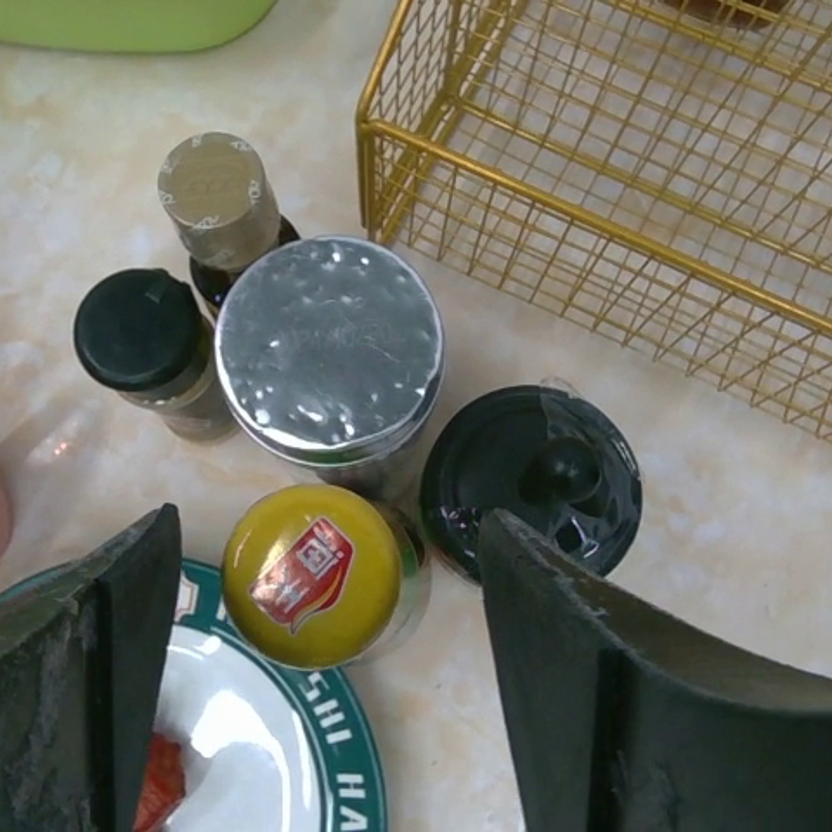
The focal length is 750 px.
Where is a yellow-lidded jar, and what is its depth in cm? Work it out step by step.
Location: (325, 576)
Endpoints: (325, 486), (325, 668)
Apparent size = 668 - 486 = 182 px
True size ≈ 3.2 cm
Depth = focal length · true size / apparent size = 750 · 3.2 / 182 = 13.2 cm
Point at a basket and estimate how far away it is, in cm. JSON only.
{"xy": [763, 182], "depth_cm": 33.7}
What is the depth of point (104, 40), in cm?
35.1
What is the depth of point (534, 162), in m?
0.349
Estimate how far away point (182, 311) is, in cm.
23.5
